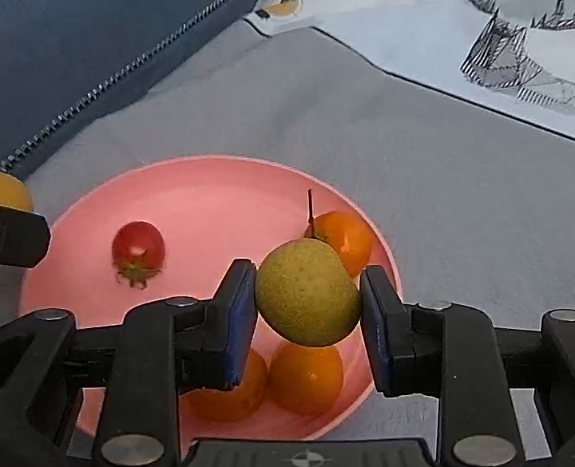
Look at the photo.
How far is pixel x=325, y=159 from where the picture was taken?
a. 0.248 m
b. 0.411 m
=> b.
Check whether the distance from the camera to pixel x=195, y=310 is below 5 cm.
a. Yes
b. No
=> b.
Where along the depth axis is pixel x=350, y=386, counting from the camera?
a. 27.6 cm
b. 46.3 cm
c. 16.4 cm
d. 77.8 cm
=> a.
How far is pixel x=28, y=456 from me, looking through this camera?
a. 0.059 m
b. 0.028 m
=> a.
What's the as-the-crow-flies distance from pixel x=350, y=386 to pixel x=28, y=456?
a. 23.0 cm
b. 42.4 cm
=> a.
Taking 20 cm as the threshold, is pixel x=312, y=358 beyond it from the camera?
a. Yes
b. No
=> a.
